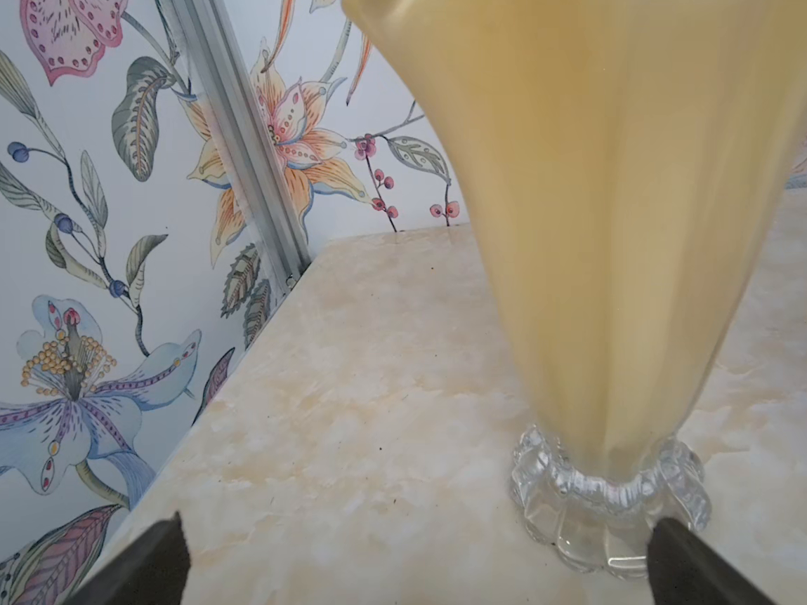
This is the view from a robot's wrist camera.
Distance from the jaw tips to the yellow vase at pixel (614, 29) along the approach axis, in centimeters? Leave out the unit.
3.9
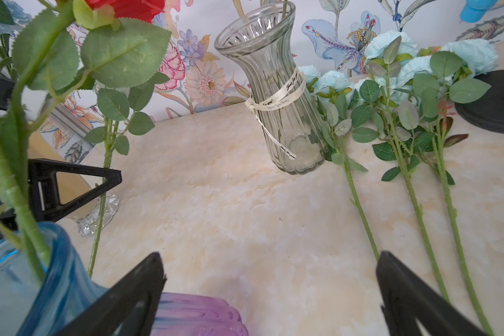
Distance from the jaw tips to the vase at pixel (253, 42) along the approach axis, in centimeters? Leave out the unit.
17.0
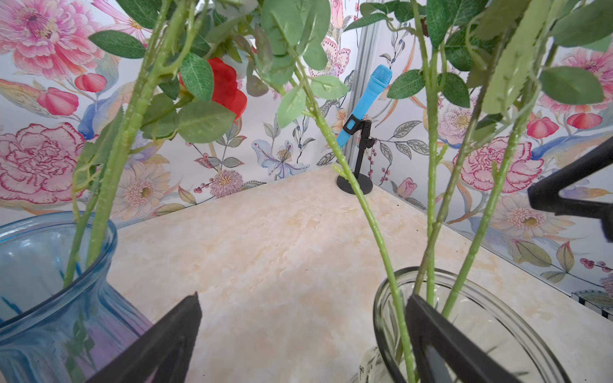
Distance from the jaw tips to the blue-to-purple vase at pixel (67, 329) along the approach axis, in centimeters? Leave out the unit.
2.6
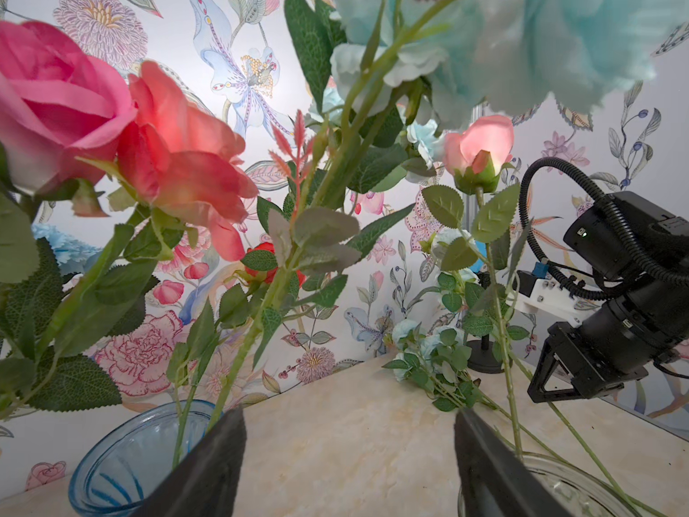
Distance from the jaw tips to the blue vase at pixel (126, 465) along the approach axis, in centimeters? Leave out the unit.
8.0
